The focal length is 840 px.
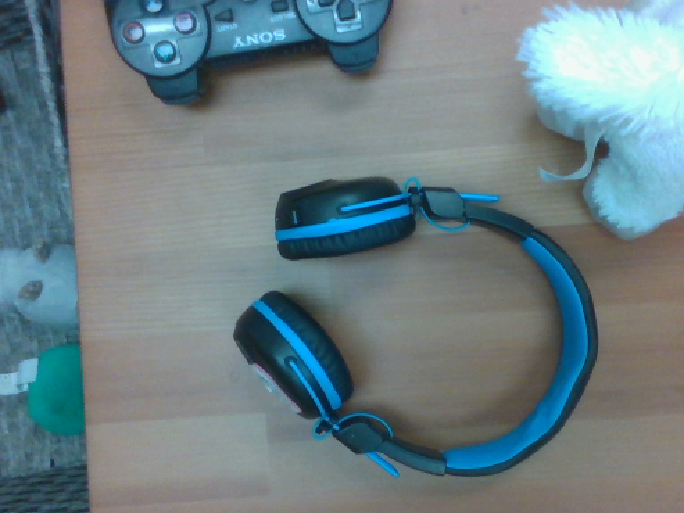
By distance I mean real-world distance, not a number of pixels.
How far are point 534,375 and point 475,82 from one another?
146 millimetres

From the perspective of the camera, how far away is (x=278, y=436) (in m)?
0.42

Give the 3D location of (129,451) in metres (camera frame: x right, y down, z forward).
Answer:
(-0.105, 0.097, 0.421)

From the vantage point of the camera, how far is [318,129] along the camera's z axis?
0.41 m

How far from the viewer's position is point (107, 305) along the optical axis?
0.42 m

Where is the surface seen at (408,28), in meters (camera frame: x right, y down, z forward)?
(0.032, -0.111, 0.413)

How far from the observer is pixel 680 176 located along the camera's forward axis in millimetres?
339

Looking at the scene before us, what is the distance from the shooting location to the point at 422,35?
0.41m

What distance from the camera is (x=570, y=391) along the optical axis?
1.270 feet

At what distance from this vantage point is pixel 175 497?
41.9 cm

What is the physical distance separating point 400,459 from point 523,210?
135mm

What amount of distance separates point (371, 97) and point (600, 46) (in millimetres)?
129

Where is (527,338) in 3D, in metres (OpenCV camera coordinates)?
(0.092, 0.041, 0.409)

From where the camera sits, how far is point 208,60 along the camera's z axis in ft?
1.27

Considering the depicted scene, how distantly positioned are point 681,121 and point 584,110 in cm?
3.7

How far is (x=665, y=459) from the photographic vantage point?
40.7 centimetres

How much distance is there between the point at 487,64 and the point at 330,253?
0.13 m

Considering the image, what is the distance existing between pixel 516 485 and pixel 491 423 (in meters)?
0.03
